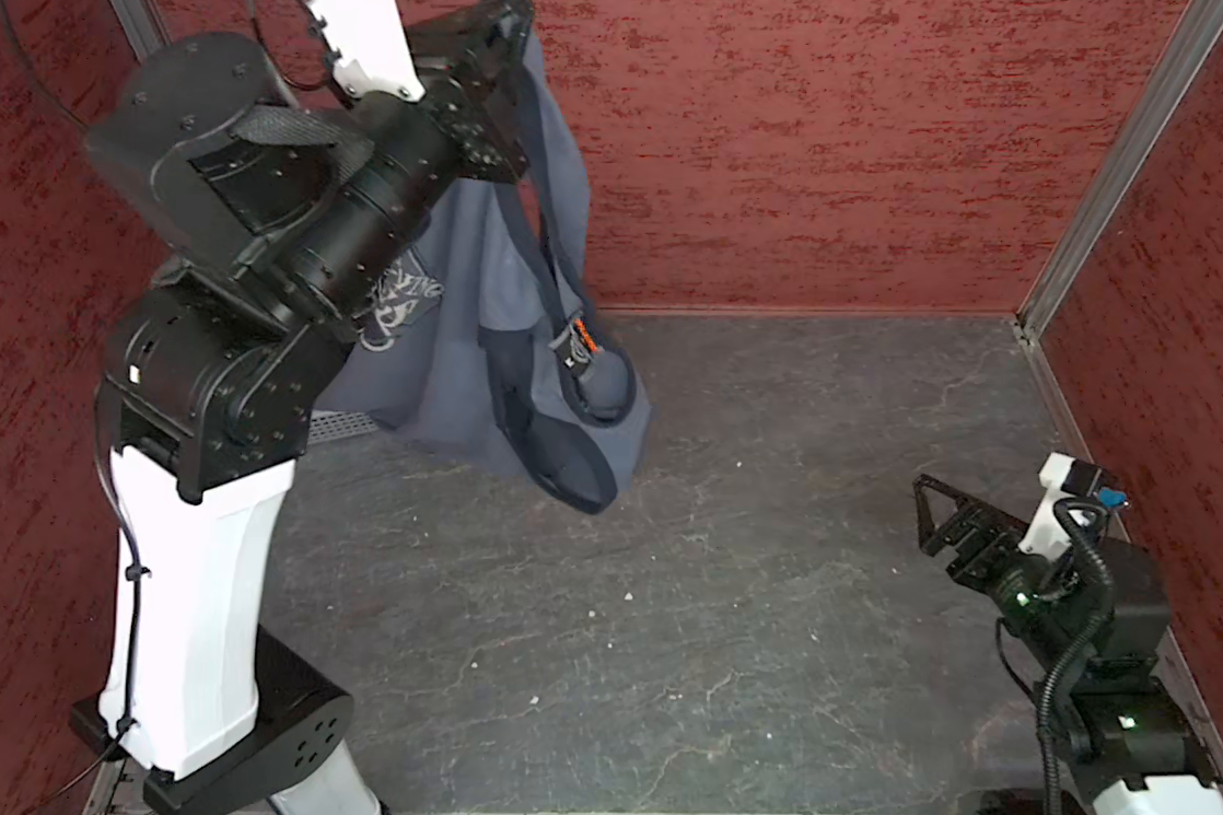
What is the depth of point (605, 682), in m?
0.881
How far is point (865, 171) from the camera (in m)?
1.071
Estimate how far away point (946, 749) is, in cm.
83.5
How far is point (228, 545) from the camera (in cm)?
36.0
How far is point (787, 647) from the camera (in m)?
0.905
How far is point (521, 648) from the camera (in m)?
0.898
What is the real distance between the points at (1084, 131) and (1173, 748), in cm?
79.9
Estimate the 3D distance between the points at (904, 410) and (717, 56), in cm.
55.2
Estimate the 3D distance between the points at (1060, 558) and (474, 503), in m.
0.663
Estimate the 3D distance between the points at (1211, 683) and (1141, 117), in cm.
68.6
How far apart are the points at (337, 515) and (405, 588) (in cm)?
14.3
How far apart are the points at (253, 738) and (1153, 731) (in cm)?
58.0
